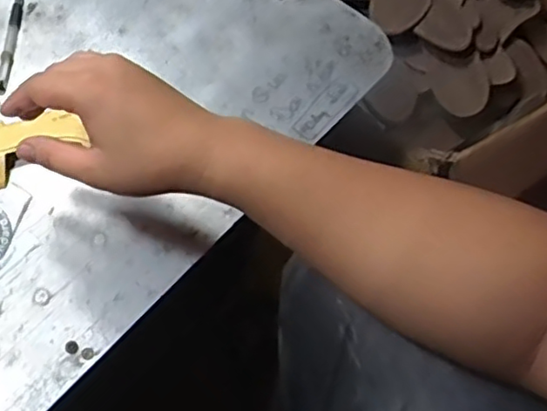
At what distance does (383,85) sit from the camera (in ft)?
3.440

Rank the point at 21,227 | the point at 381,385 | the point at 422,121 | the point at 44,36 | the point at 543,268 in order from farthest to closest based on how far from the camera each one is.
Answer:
the point at 422,121
the point at 44,36
the point at 21,227
the point at 381,385
the point at 543,268

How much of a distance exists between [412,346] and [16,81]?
1.477 feet

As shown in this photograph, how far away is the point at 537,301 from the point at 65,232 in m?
0.375

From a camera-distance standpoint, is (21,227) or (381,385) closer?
(381,385)

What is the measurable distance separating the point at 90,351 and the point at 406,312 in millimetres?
253

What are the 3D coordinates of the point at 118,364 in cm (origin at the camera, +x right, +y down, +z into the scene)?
(-23.1, 23.6, 93.0)

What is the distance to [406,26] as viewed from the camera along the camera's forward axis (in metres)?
0.980

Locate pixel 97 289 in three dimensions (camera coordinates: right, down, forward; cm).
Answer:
(-15.4, 7.3, 53.8)

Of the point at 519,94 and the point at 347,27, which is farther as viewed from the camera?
the point at 519,94

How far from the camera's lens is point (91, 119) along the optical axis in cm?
41.7

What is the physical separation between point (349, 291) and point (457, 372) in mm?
94

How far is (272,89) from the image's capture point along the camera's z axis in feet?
2.150

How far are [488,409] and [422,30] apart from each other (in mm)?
712

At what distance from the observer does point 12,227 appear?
0.552 metres

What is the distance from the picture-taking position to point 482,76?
1.042 metres

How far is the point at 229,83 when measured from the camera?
0.656 meters

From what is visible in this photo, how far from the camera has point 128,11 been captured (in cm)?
67.6

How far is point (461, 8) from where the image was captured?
1.049 m

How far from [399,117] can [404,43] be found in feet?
0.388

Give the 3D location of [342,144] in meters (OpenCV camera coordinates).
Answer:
(0.082, -0.076, 0.793)

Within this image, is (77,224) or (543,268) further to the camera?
(77,224)

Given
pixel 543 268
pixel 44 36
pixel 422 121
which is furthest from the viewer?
pixel 422 121
